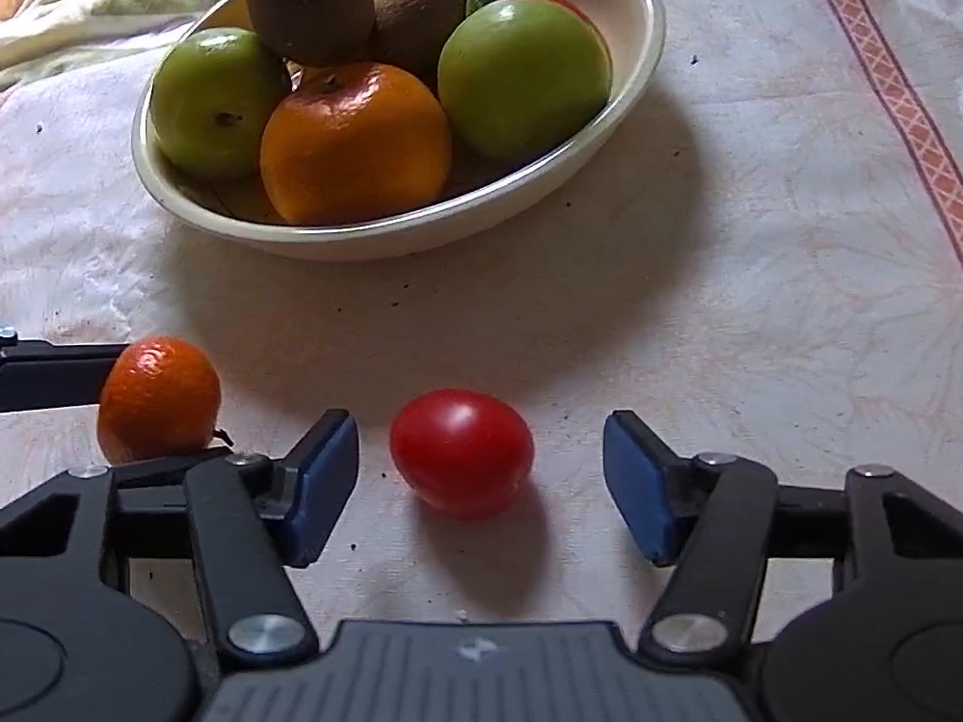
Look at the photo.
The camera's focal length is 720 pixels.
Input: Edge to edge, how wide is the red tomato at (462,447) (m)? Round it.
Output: Roughly 0.03 m.
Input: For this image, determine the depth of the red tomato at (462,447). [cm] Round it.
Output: Roughly 15 cm.
